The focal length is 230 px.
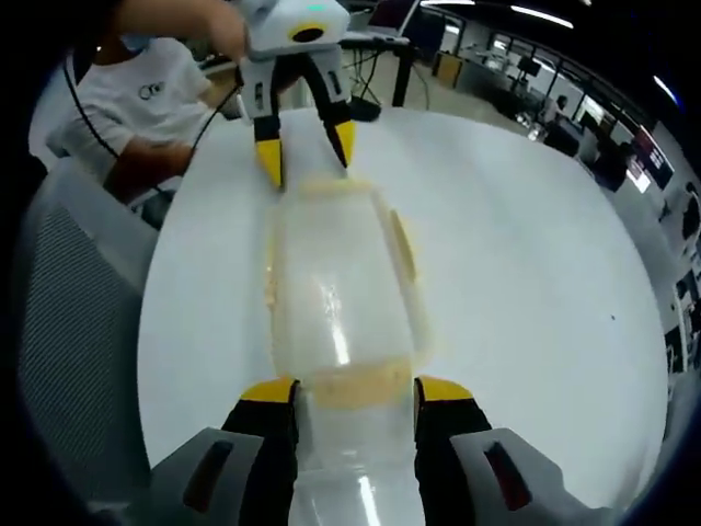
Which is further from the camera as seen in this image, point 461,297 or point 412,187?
point 412,187

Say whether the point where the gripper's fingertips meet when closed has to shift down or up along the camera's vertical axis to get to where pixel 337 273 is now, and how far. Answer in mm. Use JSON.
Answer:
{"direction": "up", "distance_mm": 53}

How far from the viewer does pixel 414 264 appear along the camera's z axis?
19.1cm

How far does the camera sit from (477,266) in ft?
0.658

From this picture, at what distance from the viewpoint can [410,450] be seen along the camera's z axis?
121mm

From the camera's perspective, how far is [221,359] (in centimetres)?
14.3

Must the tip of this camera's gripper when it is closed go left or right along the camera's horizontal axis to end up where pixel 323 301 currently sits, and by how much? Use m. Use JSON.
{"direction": "left", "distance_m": 0.034}

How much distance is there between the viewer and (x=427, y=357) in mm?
156

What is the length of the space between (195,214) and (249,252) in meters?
0.097

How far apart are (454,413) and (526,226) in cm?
28.1

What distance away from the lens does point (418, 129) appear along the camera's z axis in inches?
13.17

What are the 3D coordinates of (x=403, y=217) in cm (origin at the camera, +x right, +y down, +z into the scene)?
(4.9, -5.2, 22.2)

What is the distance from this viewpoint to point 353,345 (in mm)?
158

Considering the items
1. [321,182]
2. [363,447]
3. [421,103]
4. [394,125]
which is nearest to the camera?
[363,447]

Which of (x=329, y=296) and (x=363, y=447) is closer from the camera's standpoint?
(x=363, y=447)

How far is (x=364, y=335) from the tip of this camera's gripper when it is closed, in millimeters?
36

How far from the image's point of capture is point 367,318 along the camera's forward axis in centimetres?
16.9

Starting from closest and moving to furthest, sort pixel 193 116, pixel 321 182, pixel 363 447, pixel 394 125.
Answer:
1. pixel 363 447
2. pixel 321 182
3. pixel 394 125
4. pixel 193 116

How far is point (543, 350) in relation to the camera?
16.1 cm

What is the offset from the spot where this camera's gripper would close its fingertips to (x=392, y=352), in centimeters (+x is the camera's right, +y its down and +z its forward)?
(1.6, 0.4, 3.0)

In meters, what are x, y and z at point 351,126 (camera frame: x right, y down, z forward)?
(-0.003, -0.140, 0.195)

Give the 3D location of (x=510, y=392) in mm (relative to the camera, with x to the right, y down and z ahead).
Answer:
(132, 103, 142)

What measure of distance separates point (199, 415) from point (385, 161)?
326 millimetres

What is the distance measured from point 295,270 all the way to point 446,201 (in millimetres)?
182

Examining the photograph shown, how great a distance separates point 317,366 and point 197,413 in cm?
10.4

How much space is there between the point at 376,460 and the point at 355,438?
0.075 feet

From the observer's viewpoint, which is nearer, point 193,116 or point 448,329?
point 448,329
